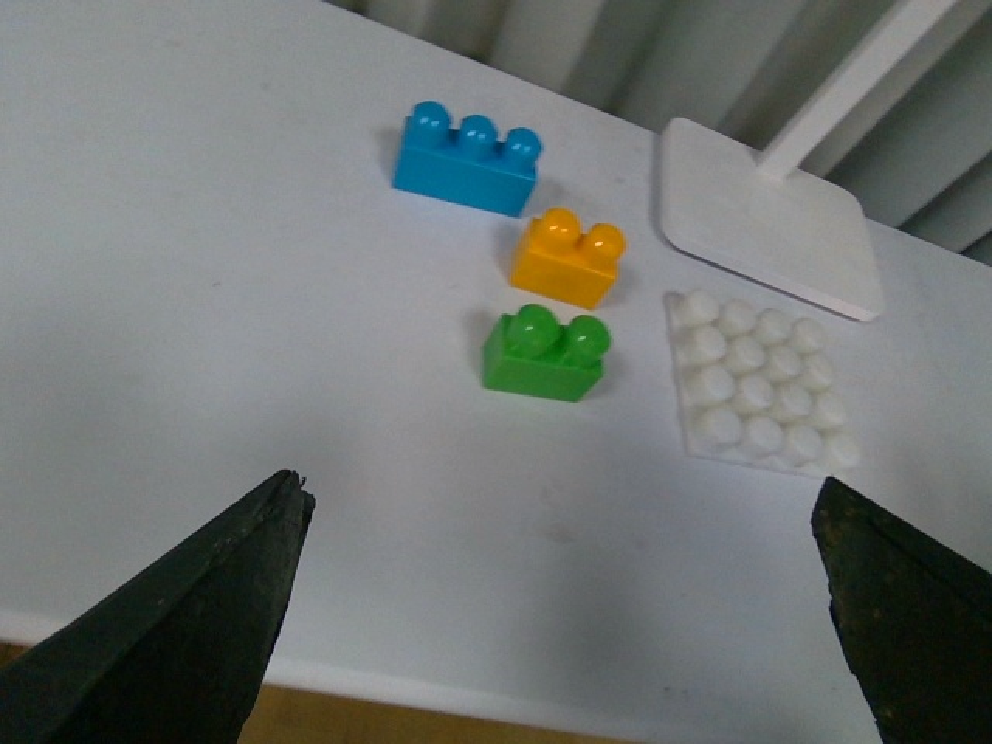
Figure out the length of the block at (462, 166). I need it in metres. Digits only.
0.094
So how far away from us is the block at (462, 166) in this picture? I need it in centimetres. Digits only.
41.6
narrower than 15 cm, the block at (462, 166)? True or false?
true
